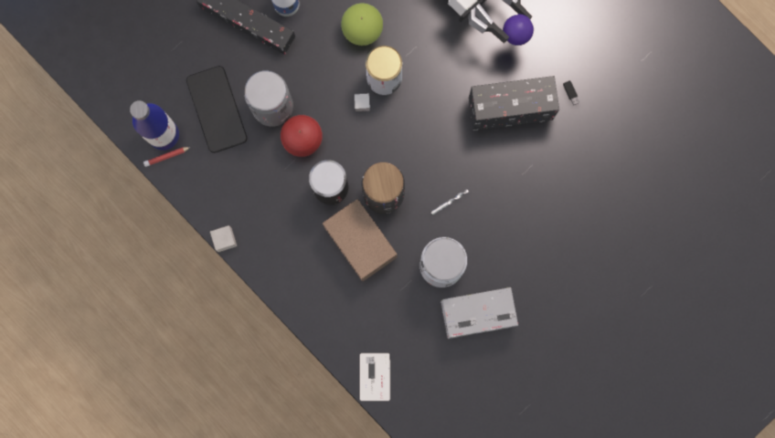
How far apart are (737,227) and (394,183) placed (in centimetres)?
65.8

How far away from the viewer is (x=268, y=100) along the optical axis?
7.438 ft

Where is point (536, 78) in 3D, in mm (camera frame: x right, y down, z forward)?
(270, -255, 2314)

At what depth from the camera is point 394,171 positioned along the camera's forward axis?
2243mm

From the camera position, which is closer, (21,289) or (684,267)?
(684,267)

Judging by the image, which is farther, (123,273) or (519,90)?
(123,273)

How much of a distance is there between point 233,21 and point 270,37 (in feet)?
0.25

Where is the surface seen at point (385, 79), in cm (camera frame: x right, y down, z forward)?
(-0.4, -25.0, 229.1)

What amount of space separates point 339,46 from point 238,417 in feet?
3.28

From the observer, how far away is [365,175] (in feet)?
7.36

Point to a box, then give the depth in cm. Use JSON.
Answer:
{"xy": [360, 240], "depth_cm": 230.5}

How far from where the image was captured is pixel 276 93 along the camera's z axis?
2.27 metres

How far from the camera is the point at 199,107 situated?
2401 mm

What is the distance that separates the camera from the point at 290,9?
2391 millimetres

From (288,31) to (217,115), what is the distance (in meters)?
0.21

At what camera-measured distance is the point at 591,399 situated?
234.0cm

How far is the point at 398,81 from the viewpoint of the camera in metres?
2.36

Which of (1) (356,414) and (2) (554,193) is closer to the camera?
(2) (554,193)
